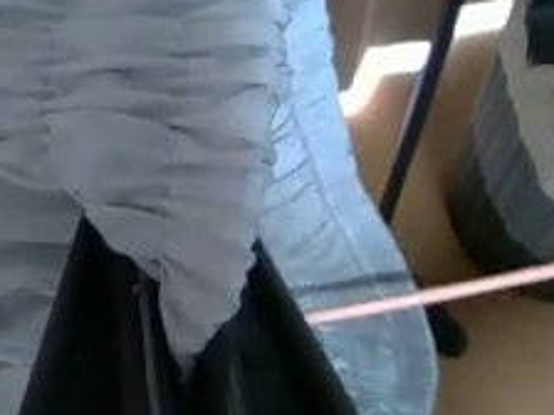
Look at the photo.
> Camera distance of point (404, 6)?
Its depth is about 1220 mm.
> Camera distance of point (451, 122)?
Its depth is about 1377 mm.
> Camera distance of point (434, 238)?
Its depth is about 1292 mm.
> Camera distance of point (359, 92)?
Its depth is about 1347 mm.
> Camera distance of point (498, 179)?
Its depth is about 1137 mm.
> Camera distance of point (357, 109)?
Its depth is about 1366 mm.
